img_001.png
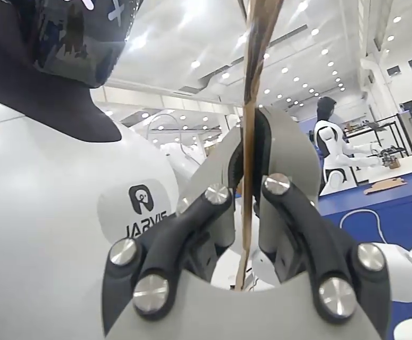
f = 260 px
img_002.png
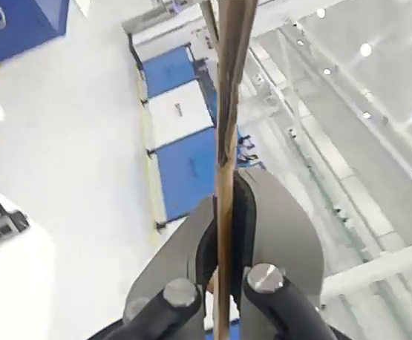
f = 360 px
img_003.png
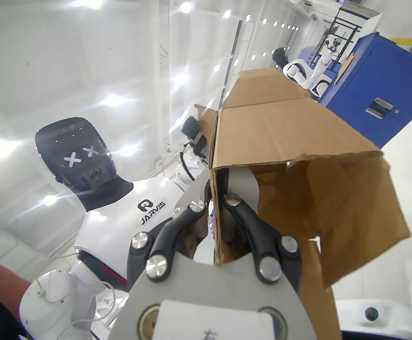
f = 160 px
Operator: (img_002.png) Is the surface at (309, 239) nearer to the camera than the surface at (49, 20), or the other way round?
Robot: the surface at (309, 239)
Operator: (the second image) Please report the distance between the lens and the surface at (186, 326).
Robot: 3.1 in
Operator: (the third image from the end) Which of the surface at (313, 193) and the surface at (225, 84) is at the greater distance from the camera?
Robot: the surface at (225, 84)
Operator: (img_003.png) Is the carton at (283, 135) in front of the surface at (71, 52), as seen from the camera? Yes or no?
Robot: yes
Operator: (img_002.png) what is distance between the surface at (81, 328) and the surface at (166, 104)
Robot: 144.3 in
